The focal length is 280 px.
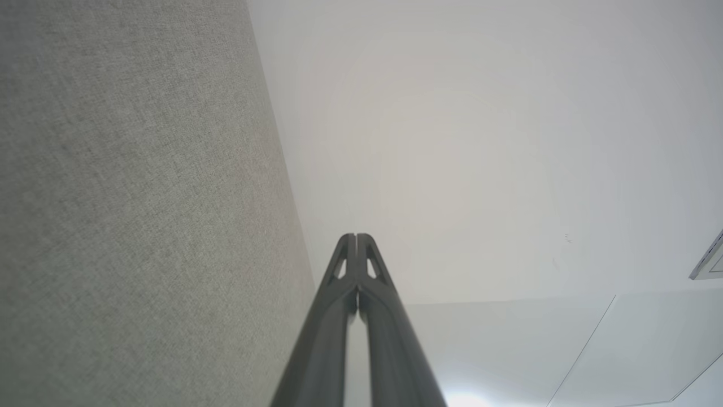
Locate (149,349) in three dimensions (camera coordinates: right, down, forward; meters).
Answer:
(-0.124, 0.090, 0.158)

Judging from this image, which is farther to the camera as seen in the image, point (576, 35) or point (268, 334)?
point (576, 35)

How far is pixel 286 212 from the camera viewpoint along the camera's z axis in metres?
0.381

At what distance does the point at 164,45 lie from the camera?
0.175m

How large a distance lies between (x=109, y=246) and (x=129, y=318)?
0.042 metres

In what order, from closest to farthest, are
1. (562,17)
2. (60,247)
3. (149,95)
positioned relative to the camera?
(60,247), (149,95), (562,17)

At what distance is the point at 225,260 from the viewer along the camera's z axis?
0.230 meters

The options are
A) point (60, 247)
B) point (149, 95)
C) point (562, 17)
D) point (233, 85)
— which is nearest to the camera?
point (60, 247)

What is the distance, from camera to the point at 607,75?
427mm

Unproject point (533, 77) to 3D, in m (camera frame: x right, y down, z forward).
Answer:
(0.284, -0.194, 0.449)

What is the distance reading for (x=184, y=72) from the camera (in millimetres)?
194

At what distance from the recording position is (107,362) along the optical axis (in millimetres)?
134

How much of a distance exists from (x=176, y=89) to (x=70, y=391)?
6.95 inches

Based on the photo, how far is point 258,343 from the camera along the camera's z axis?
0.912 ft

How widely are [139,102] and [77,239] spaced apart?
8.2 cm

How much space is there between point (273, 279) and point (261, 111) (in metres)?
0.196

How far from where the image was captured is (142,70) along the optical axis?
159 mm

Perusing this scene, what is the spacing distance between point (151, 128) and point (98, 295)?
0.096m

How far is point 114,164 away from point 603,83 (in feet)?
2.047

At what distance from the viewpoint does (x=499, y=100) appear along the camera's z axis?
18.81 inches

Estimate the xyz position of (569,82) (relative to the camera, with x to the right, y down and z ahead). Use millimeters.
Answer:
(343, -185, 443)

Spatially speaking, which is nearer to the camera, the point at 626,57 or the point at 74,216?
the point at 74,216

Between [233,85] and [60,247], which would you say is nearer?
[60,247]
